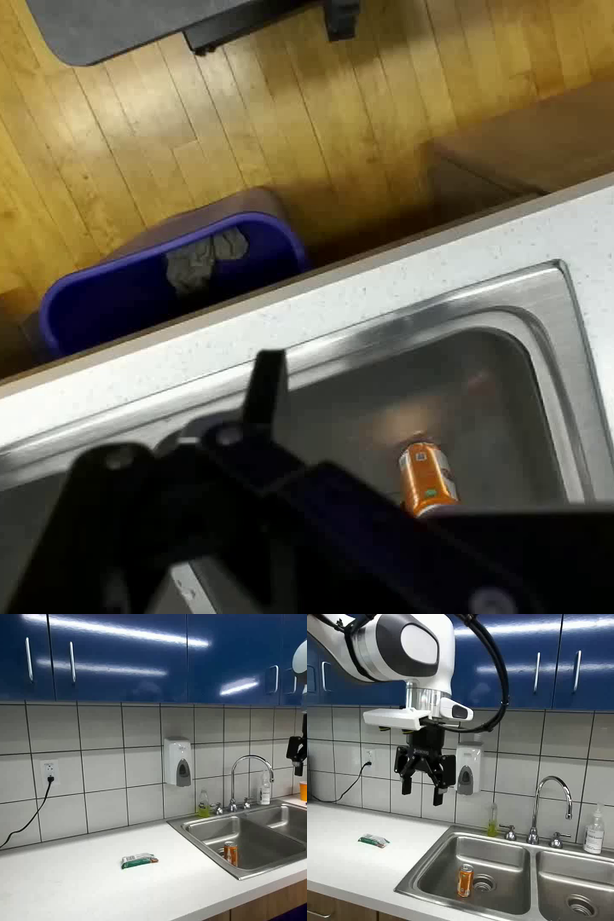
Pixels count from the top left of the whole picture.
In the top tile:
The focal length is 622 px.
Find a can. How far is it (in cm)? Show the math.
Position in the image: (425, 476)
Endpoints: (402, 480), (451, 471)
Size in pixels = sqrt((451 - 402)^2 + (480 - 471)^2) = 50 px
Physical size ≈ 5.3 cm
Distance from the camera = focal length * physical size / size in pixels = 622 * 5.3 / 50 = 65.9 cm
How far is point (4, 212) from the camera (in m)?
1.339
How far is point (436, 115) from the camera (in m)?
1.316
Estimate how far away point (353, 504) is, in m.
0.088
